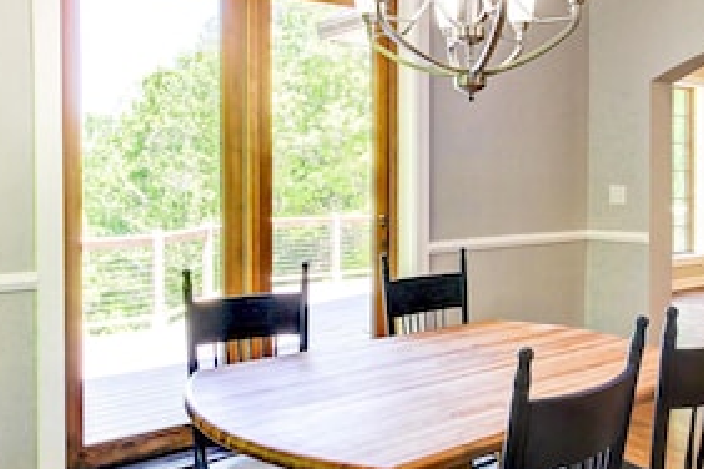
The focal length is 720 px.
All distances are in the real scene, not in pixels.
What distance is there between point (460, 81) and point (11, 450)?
231cm

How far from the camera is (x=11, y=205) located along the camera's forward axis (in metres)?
2.95

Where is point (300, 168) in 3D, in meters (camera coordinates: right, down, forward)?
(-0.25, -0.35, 3.75)

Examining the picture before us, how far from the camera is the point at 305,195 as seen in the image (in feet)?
12.4

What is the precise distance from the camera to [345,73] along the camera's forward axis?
153 inches

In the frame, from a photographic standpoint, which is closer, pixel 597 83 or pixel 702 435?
pixel 702 435

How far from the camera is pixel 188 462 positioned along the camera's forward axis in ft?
11.3

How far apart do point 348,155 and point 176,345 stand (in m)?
1.32

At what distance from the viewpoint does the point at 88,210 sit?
128 inches

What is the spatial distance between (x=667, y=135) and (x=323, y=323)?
258cm

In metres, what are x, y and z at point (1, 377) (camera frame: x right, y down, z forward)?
(-1.37, 0.55, 2.98)

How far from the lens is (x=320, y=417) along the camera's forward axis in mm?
1771

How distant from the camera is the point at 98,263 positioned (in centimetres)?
331

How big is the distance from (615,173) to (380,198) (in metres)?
1.75

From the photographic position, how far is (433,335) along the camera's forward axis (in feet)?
8.65

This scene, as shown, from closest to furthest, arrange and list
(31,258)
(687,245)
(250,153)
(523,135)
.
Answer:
1. (31,258)
2. (250,153)
3. (523,135)
4. (687,245)

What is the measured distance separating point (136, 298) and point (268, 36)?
143 centimetres

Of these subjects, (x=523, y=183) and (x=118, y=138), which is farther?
(x=523, y=183)

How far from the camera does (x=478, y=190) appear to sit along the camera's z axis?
4.34m

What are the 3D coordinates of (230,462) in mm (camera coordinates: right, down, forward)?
(-372, 712, 2349)

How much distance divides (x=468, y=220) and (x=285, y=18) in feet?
5.27

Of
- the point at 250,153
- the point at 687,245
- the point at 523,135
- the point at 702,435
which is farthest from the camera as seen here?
the point at 687,245

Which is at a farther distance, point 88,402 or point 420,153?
point 420,153
